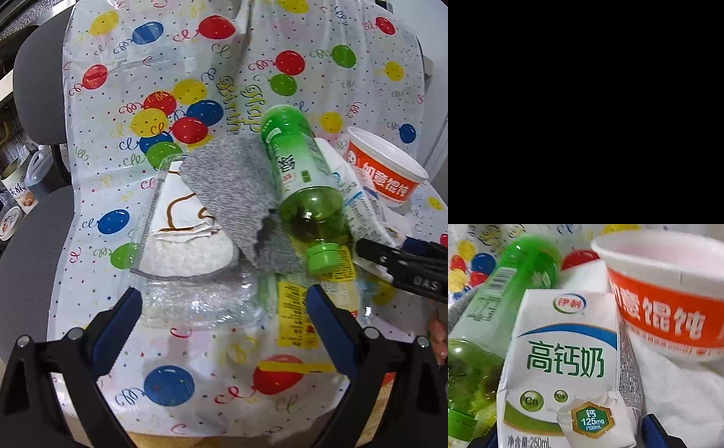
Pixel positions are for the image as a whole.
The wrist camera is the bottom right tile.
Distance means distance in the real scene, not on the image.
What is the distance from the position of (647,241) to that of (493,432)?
0.660 feet

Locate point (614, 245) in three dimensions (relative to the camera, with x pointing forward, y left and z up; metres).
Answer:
(0.157, -0.025, 0.078)

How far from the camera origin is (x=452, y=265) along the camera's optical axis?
0.28m

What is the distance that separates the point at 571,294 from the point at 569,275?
0.281 ft

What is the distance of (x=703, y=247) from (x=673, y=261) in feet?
0.12

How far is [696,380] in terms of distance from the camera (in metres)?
0.12

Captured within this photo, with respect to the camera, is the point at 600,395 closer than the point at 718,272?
Yes

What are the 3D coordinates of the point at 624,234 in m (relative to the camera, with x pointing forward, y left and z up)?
(0.170, -0.037, 0.098)

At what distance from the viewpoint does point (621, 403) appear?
0.10m

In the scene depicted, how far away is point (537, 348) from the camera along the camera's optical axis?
0.11 m

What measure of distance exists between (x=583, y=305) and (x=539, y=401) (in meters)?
0.07

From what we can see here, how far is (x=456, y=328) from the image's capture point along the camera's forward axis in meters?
0.12

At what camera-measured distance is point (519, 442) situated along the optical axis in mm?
76

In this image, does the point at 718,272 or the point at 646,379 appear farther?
the point at 718,272

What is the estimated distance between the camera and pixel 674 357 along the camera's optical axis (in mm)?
120

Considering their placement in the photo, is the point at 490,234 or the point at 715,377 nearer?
the point at 715,377

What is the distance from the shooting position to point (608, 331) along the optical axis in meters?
0.12
